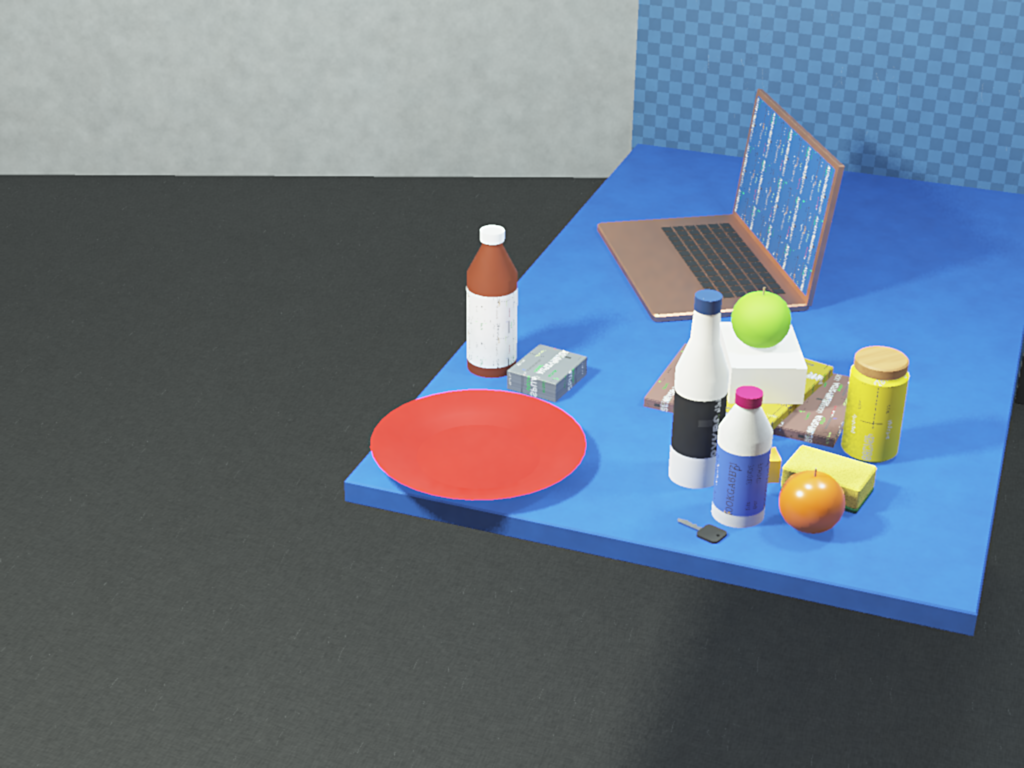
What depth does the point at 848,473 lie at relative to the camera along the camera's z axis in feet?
5.732

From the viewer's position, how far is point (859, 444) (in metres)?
1.819

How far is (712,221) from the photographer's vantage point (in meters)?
2.447

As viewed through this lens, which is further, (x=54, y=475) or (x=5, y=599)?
(x=54, y=475)

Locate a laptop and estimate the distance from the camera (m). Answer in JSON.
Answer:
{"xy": [746, 238], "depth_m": 2.389}

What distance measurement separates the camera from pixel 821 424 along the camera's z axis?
1.885m

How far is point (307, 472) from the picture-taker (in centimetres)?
322.0

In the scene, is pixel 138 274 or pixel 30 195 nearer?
pixel 138 274

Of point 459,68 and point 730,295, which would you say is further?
point 459,68

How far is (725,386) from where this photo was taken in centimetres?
172.8

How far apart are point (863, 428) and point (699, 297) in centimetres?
27.9

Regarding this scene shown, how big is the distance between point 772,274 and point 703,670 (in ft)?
2.516

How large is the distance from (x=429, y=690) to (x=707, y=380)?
110.2 cm

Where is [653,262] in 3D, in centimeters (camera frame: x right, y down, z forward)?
(21.1, -18.1, 230.6)

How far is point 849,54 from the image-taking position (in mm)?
2592

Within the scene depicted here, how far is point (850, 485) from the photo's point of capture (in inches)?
67.91

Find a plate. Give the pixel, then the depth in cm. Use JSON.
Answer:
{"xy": [478, 444], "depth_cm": 185.2}

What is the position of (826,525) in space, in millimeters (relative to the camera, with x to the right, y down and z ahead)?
(340, 153, 1671)

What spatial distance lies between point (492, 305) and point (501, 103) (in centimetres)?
276.0
